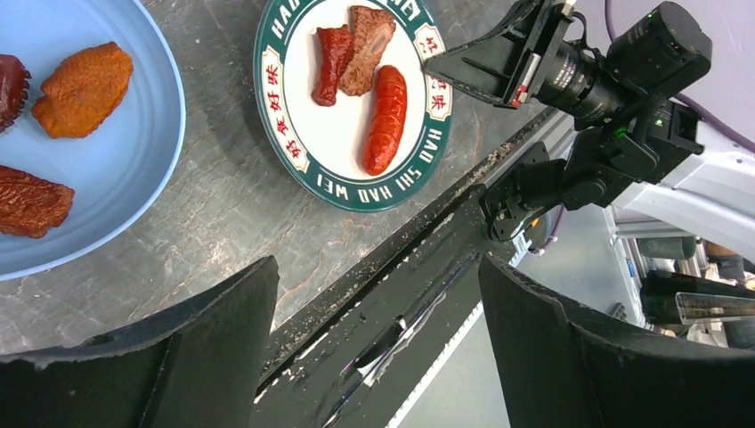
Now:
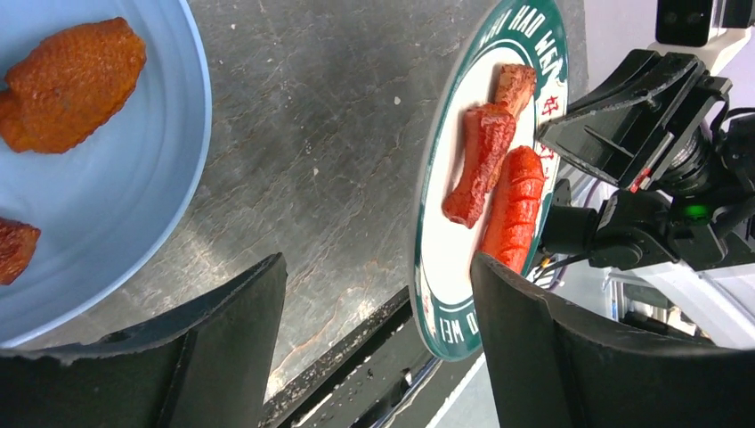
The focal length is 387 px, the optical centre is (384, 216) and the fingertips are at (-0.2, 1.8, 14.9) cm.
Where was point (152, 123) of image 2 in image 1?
[145, 113]
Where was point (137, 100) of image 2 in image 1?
[132, 99]
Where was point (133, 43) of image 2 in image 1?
[122, 56]
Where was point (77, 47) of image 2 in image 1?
[84, 62]
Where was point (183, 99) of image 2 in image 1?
[164, 96]
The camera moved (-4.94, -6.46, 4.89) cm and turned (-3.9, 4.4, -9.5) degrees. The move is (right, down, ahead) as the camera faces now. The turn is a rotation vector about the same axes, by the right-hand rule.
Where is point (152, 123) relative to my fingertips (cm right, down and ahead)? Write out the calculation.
Match in image 1: (145, 113)
Lens distortion: small
Without the rotation = (145, 113) rotated by (3.9, -4.4, 9.5) degrees = (120, 34)
Shift in y = 34 - 123 = -89 px
Pixels from centre = 34 - 216 = -182 px
Depth = (focal length * move down - pixels from centre * move ahead) / shift = (387 * (-6.46) - (-182) * 4.89) / (-89) = (-2500.02 - (-889.98)) / (-89) = -1610.04 / (-89) = 18.1 cm
Right of the camera = (x - centre x) * depth / focal length = (152 - 384) * 18.1 / 387 = -10.9 cm
Down from the camera = (y - centre y) * depth / focal length = (123 - 216) * 18.1 / 387 = -4.3 cm
Offset = (right, down, depth) - fingertips = (-10.9, -4.3, 18.1) - (-0.2, 1.8, 14.9) = (-10.7, -6.1, 3.2) cm
Between the fingers? no
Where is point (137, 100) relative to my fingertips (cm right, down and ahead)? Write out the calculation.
Match in image 1: (132, 99)
Lens distortion: small
Without the rotation = (132, 99) rotated by (3.9, -4.4, 9.5) degrees = (107, 16)
Shift in y = 16 - 100 = -84 px
Pixels from centre = 16 - 216 = -200 px
Depth = (focal length * move down - pixels from centre * move ahead) / shift = (387 * (-6.46) - (-200) * 4.89) / (-84) = (-2500.02 - (-978)) / (-84) = -1522.02 / (-84) = 18.1 cm
Right of the camera: about -11.7 cm
Down from the camera: about -5.5 cm
Offset = (right, down, depth) - fingertips = (-11.7, -5.5, 18.1) - (-0.2, 1.8, 14.9) = (-11.5, -7.3, 3.2) cm
Between the fingers? no
